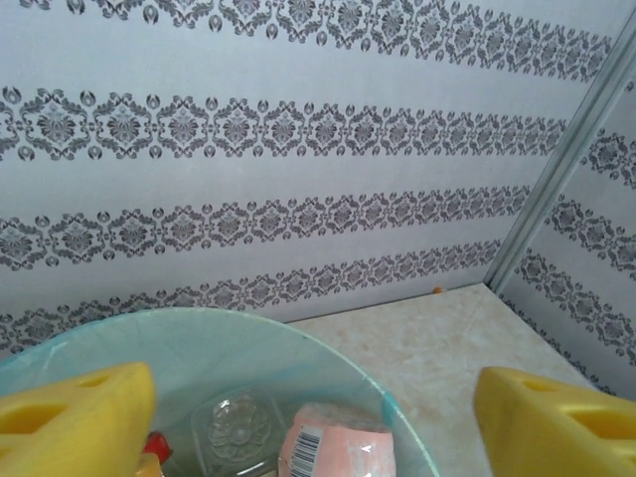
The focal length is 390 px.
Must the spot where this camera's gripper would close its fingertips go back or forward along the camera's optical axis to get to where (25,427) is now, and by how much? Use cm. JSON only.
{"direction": "back", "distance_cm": 2.2}

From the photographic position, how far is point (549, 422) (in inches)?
2.62

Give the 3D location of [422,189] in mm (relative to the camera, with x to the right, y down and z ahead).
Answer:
(186, -88, 654)

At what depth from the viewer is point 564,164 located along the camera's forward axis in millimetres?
743

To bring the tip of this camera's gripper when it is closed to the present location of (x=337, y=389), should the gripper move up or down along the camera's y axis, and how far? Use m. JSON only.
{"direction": "down", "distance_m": 0.067}

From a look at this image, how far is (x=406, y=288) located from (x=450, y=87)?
0.405 m

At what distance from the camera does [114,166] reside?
0.421 metres

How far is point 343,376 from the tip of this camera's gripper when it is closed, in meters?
0.181

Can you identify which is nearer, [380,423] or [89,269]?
[380,423]

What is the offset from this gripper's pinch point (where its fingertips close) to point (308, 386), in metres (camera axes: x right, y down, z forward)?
(-0.003, 0.073, 0.196)

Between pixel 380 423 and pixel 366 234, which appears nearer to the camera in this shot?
pixel 380 423

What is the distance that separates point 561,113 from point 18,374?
83.5cm

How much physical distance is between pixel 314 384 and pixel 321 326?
0.402 metres

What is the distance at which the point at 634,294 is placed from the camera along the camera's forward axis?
67.5 cm

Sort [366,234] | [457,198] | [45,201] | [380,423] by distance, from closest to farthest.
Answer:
[380,423], [45,201], [366,234], [457,198]

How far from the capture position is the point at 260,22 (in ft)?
1.313

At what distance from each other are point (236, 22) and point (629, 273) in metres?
0.750

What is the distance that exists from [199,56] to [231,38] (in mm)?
37

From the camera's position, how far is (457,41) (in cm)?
51.4

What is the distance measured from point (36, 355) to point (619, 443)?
310mm

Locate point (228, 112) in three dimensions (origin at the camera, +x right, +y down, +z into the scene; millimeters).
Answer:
(-94, -145, 440)

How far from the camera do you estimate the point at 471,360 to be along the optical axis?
0.685 meters

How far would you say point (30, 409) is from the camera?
7.1cm

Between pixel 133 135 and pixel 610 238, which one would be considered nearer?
pixel 133 135

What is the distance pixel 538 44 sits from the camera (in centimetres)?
57.3

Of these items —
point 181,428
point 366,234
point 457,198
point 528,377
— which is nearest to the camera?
point 528,377

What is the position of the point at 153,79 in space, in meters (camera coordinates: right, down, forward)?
(-0.158, -0.163, 0.388)
